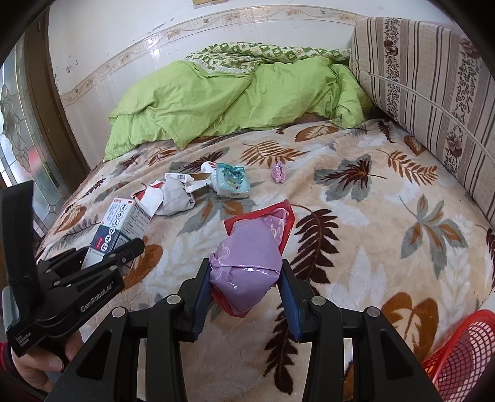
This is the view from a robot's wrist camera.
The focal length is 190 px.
Can you estimate how wide the purple pouch @ x=246, y=261 actually is in inches?

1.5 in.

Which is closest to the camera between the purple pouch @ x=246, y=261 and the leaf-patterned blanket @ x=387, y=232?

The purple pouch.

